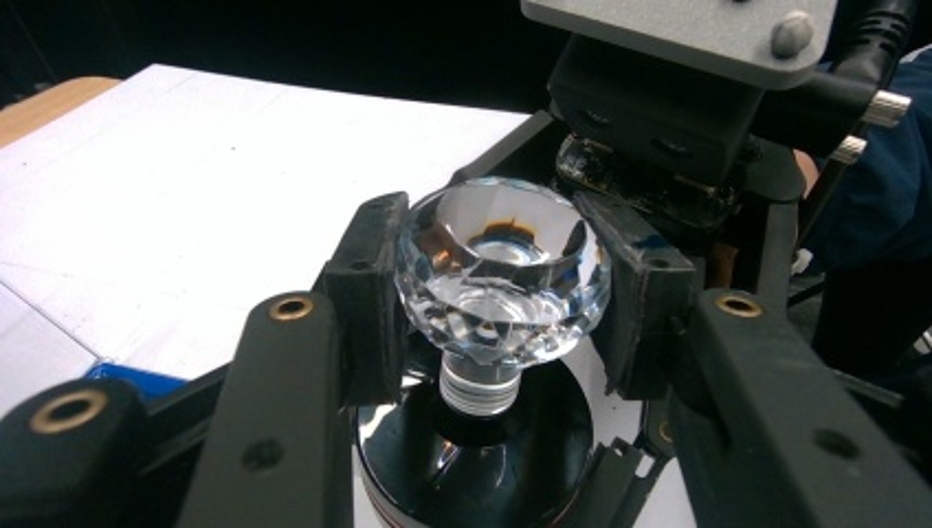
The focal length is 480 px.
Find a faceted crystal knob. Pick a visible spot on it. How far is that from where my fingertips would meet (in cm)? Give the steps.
Where the fingertips would meet: pixel (487, 243), depth ~ 10.8 cm
Faceted crystal knob: pixel (502, 278), depth ~ 7.7 cm
Ahead = object depth - fingertip depth = 7.7 - 10.8 = -3.1 cm
Right of the fingertips ~ 0.1 cm
Down from the fingertips ~ 0.7 cm
Straight-line distance = sqrt(ahead**2 + right**2 + down**2) = sqrt((-3.1)**2 + 0.1**2 + 0.7**2) = 3.2 cm
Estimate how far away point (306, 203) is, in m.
0.334
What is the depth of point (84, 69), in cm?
107.3
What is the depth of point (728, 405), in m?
0.058
